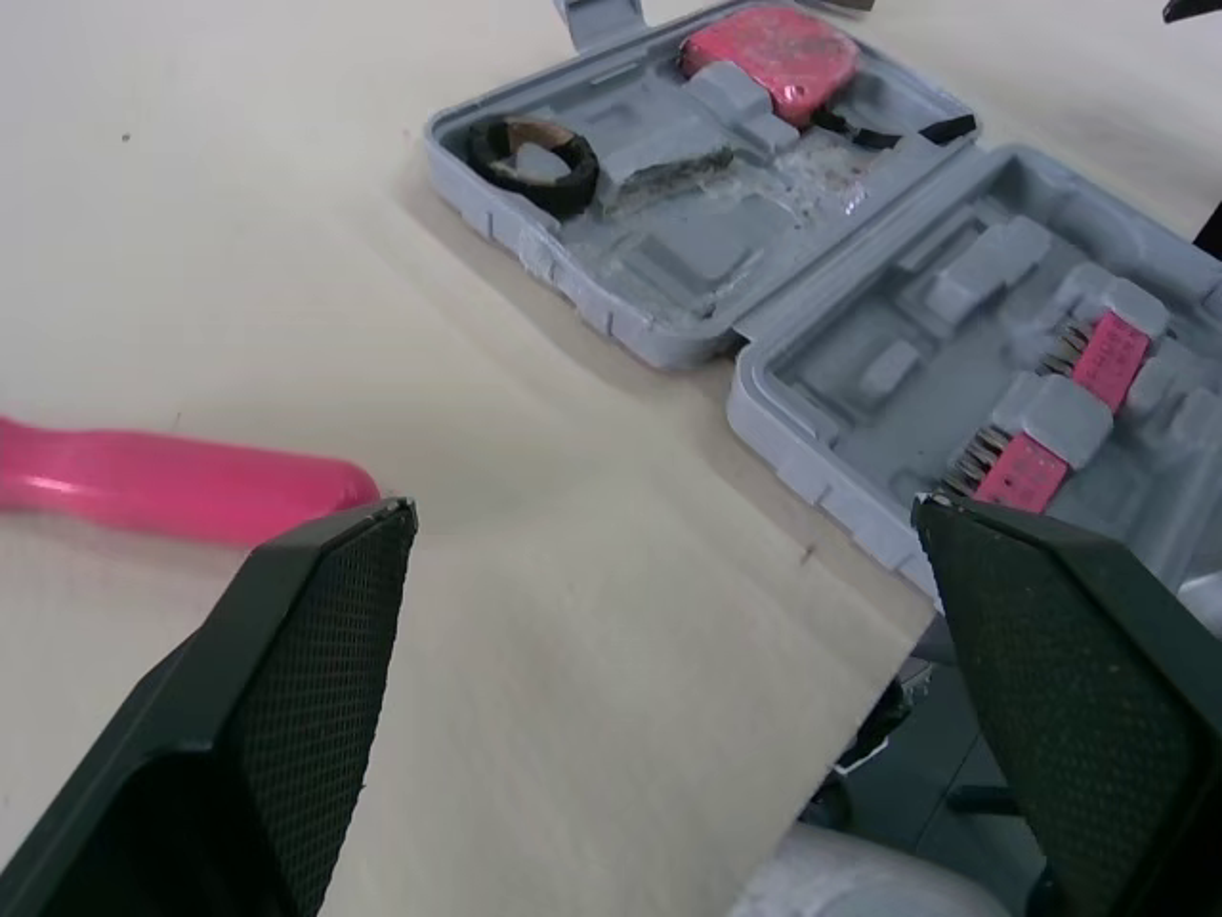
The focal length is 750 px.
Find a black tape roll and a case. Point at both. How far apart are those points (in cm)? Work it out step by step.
Black tape roll: pixel (493, 138), depth ≈ 24.6 cm
Case: pixel (898, 285), depth ≈ 24.3 cm
Gap in the image plane ≈ 14.1 cm
Depth gap = 24.6 − 24.3 = 0.3 cm
Total distance = √(gap in the image plane² + depth gap²) = √(14.1² + 0.3²) = 14.1 cm
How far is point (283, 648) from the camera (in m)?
0.07
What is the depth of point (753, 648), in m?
0.18
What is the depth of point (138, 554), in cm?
16.1
